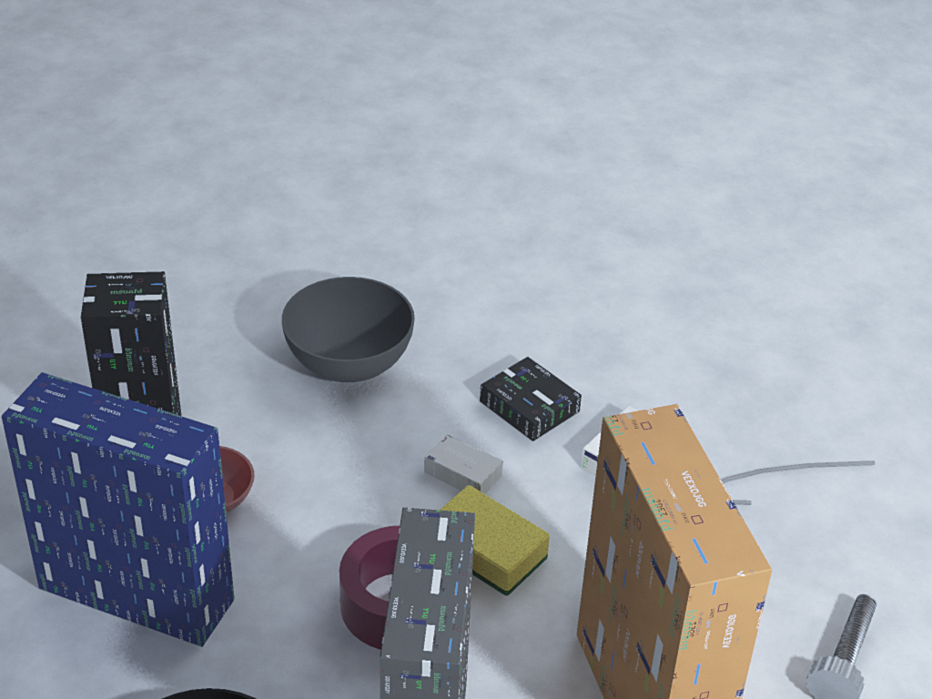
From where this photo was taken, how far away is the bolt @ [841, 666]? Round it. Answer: 138 centimeters
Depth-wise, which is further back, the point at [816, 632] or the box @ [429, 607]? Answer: the point at [816, 632]
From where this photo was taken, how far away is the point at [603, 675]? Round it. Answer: 139 centimeters
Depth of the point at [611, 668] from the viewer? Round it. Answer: 137 centimeters
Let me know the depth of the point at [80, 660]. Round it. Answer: 142 centimeters
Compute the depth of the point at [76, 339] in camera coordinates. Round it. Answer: 175 centimeters
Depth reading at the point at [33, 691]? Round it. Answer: 139 centimeters
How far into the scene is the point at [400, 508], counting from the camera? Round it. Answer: 157 centimeters
